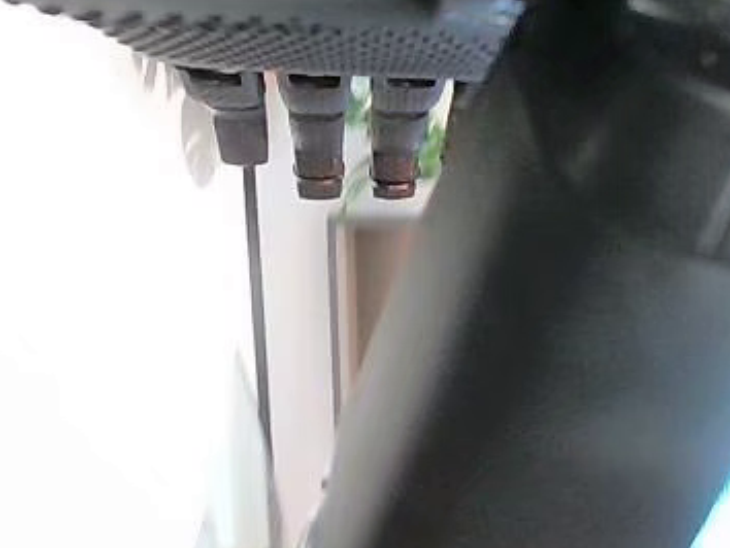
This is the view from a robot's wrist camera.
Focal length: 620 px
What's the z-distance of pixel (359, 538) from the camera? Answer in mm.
The range from the camera to pixel (359, 538) is 85 millimetres.
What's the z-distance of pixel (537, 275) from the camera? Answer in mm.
The range from the camera to pixel (537, 275) is 62 millimetres.
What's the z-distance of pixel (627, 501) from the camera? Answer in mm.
The range from the camera to pixel (627, 501) is 65 millimetres.
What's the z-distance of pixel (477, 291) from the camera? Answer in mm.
The range from the camera to pixel (477, 291) is 67 millimetres.
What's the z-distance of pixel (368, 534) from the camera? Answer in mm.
The range from the camera to pixel (368, 534) is 84 millimetres.
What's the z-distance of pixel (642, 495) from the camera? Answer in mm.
The range from the camera to pixel (642, 495) is 64 millimetres.
